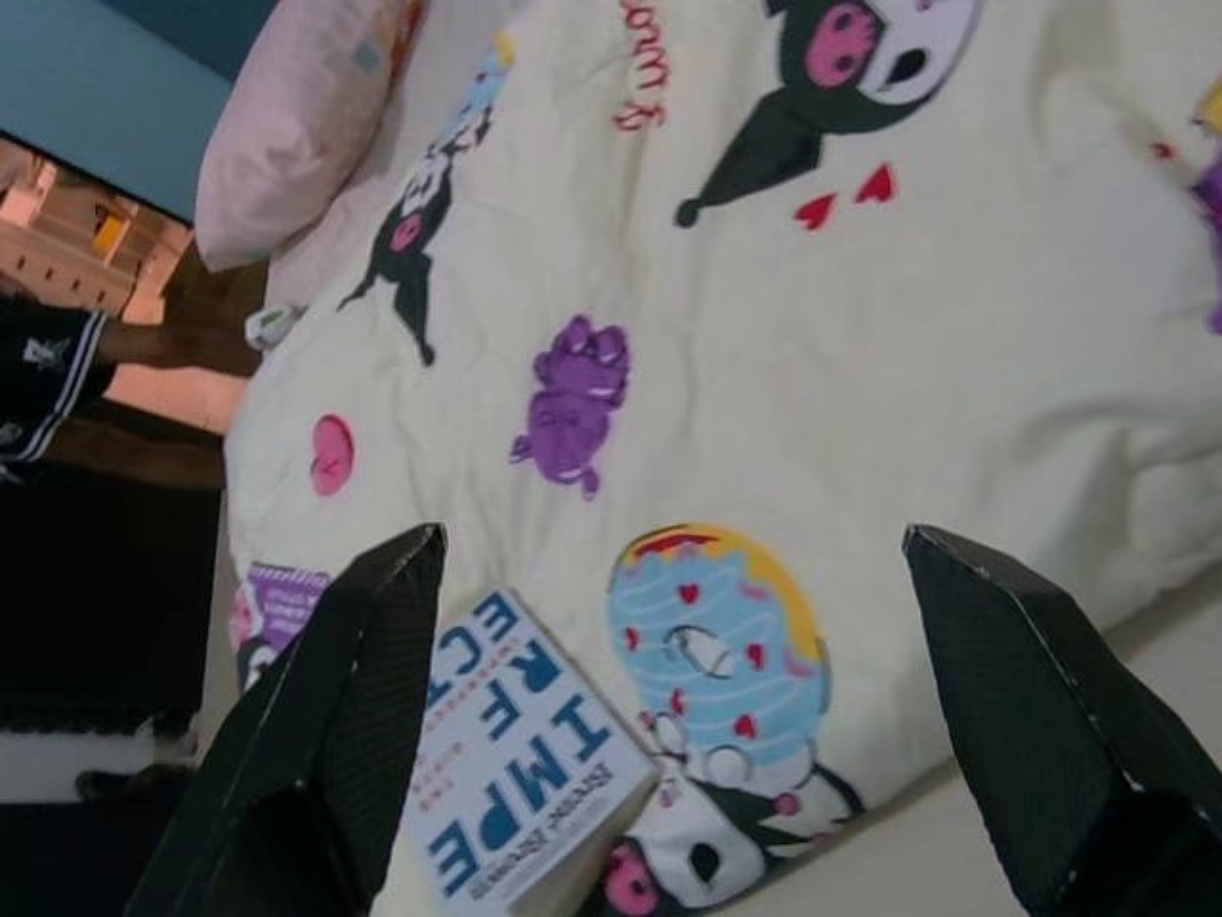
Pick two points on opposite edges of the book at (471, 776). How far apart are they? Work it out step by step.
Physical size ≈ 15.1 cm
Edges: (406, 831), (585, 683)
Apparent size = √((585 - 406)² + (831 - 683)²) = 232 px
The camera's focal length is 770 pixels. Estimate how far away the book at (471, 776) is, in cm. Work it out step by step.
Depth = focal length · physical size / apparent size = 770 · 15.1 / 232 = 50.1 cm
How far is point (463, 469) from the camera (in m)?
0.597
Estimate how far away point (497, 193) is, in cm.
61.5
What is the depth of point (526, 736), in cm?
49.0
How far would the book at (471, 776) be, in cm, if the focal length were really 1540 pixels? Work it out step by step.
Depth = focal length · physical size / apparent size = 1540 · 15.1 / 232 = 100.2 cm
